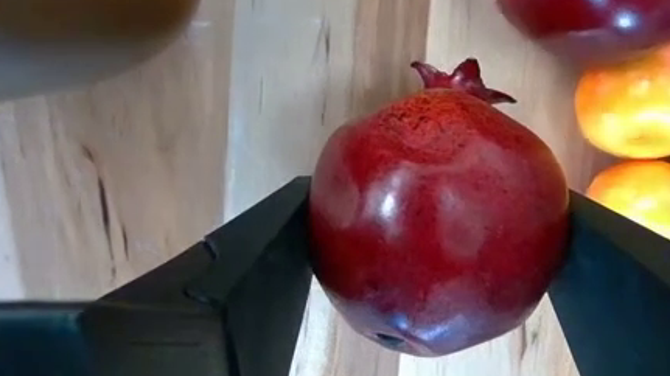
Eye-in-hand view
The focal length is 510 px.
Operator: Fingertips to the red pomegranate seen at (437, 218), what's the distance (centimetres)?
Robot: About 3.0 centimetres
